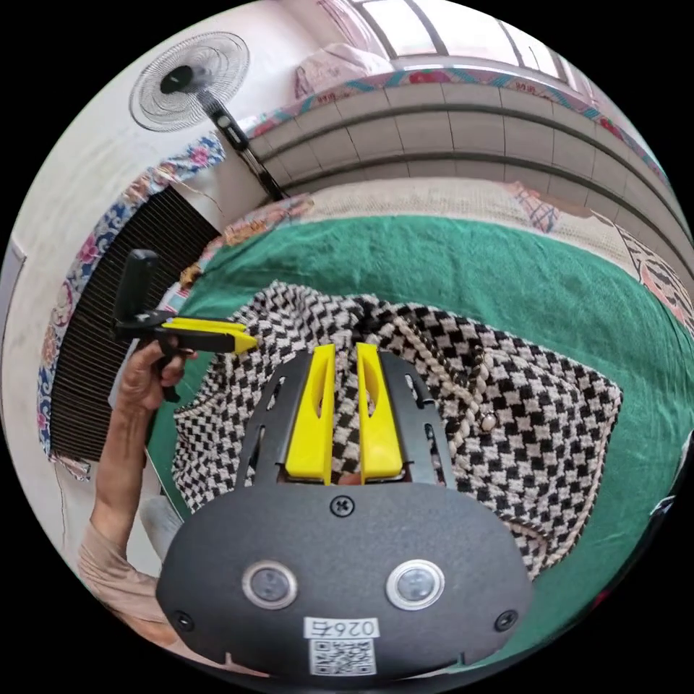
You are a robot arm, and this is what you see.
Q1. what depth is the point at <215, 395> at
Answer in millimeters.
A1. 394 millimeters

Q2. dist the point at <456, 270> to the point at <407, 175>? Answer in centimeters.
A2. 112.1 centimeters

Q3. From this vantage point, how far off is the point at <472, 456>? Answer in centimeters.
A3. 19.7 centimeters

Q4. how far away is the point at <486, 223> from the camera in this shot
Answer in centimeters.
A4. 30.6 centimeters

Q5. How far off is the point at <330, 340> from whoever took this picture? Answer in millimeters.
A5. 275 millimeters

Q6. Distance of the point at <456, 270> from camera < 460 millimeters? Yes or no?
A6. Yes

